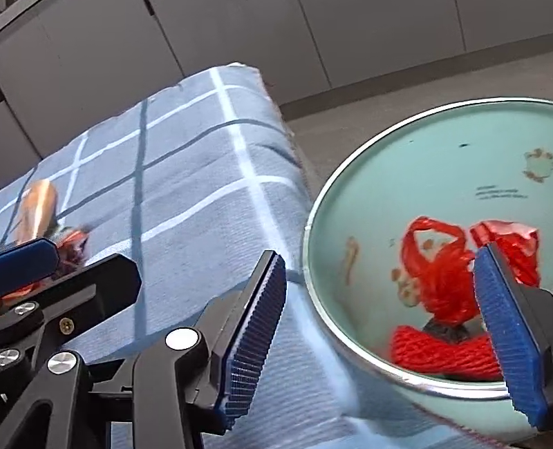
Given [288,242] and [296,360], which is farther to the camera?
[288,242]

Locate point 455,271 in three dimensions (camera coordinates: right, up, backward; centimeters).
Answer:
(13.1, -3.9, -29.9)

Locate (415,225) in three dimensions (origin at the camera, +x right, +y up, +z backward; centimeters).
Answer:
(9.6, -0.2, -28.8)

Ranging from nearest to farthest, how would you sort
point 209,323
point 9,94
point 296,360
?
point 209,323, point 296,360, point 9,94

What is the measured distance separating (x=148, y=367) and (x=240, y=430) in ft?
0.388

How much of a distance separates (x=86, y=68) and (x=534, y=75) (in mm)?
1425

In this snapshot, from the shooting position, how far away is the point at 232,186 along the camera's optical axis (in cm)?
31.7

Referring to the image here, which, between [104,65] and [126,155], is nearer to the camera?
[126,155]

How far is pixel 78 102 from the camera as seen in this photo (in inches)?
54.16

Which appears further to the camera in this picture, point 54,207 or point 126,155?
point 126,155

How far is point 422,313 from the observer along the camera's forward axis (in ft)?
1.255

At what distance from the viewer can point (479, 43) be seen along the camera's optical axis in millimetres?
1059

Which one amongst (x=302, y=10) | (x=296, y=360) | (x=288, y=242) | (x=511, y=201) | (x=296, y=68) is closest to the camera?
(x=296, y=360)

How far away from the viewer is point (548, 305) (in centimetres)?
8.1

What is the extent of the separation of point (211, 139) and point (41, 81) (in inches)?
51.79

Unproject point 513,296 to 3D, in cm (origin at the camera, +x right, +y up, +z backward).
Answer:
(5.2, -1.8, -8.5)

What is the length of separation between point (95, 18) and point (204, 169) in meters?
1.108

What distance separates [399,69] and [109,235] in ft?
3.478

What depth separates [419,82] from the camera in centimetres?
119.3

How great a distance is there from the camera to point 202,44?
1.176 meters

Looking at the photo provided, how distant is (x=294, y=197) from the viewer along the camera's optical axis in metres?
0.303

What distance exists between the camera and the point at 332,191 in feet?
0.911

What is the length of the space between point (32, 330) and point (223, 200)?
0.704 feet
